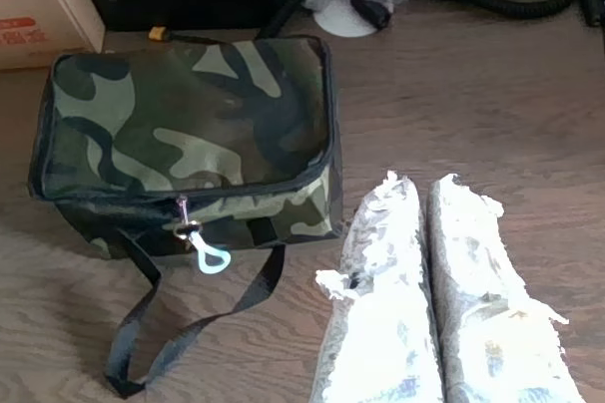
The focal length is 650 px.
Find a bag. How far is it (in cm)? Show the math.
Pixel: (185, 159)
Edges: (76, 228), (339, 192)
Apparent size = √((339 − 76)² + (228 − 192)²) = 265 px
Real size ≈ 28.6 cm
Depth = focal length × real size / apparent size = 650 × 28.6 / 265 = 70.2 cm
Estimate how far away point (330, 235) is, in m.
0.77
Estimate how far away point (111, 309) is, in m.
0.77
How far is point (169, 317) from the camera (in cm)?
76.0
